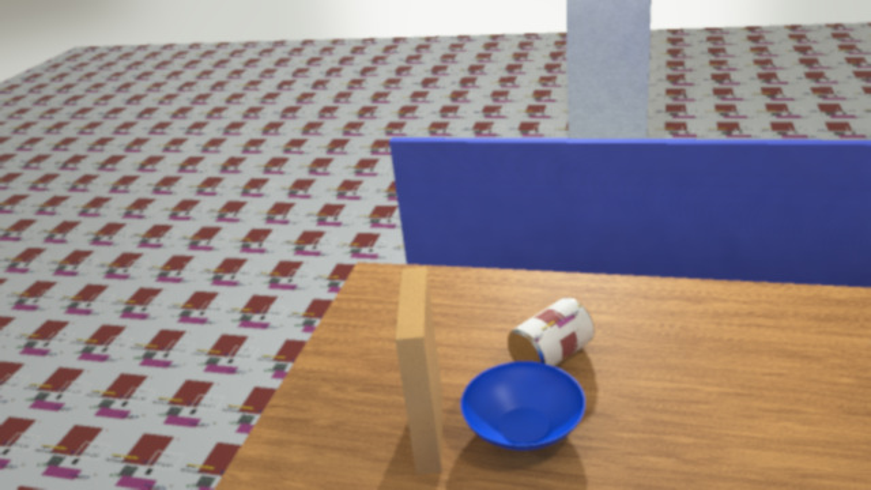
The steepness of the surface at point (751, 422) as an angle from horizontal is 0 deg.
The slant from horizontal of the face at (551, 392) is 37 deg.
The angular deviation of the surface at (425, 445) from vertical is 0 deg.
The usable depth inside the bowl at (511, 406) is 0.041 metres.
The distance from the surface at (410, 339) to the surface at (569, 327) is 0.316 metres.
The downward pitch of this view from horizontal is 30 deg.
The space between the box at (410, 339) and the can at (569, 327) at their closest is 0.110 metres.
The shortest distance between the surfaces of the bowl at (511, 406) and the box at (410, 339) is 0.028 metres.
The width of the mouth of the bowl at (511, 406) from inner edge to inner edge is 0.155 metres.
